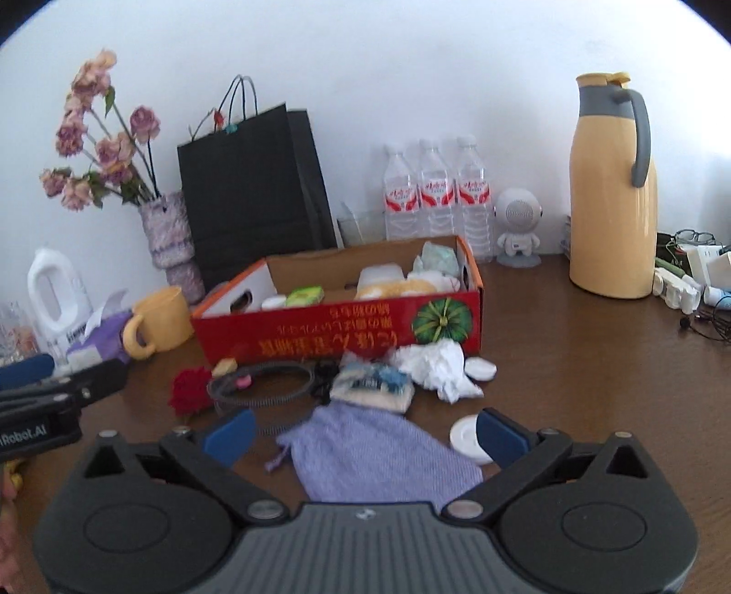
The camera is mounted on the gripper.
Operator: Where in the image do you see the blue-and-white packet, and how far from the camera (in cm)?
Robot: (372, 386), 28.1 centimetres
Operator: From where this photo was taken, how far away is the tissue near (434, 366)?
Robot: 28.0 centimetres
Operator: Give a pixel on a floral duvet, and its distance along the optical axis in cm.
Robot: No floral duvet in view, so I can't say.
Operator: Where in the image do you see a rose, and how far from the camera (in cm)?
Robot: (189, 393), 31.1 centimetres
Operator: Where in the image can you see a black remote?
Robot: I don't see a black remote.
